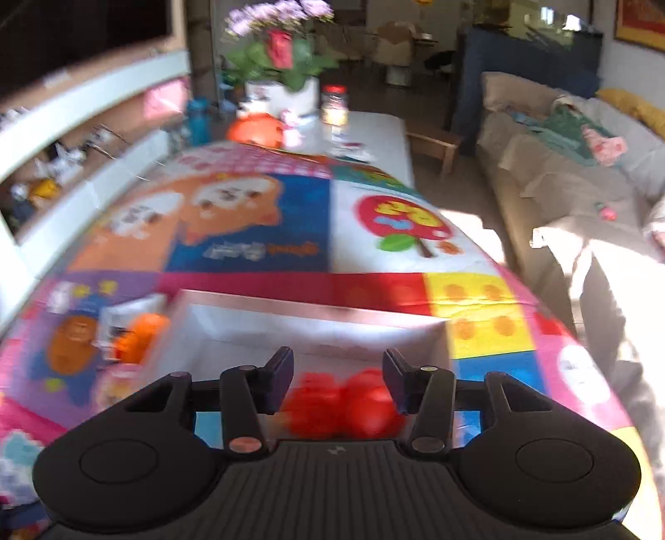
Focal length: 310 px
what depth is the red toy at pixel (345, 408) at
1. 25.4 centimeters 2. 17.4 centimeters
2.
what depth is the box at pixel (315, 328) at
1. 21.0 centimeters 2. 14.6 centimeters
1.
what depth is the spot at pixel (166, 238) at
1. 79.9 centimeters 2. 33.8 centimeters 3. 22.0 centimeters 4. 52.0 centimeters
2.
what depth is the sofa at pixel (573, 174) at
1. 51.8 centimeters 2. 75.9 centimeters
2.
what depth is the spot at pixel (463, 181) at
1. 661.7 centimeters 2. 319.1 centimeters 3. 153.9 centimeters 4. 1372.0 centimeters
3.
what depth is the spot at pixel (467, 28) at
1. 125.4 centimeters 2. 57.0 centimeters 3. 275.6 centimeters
1.
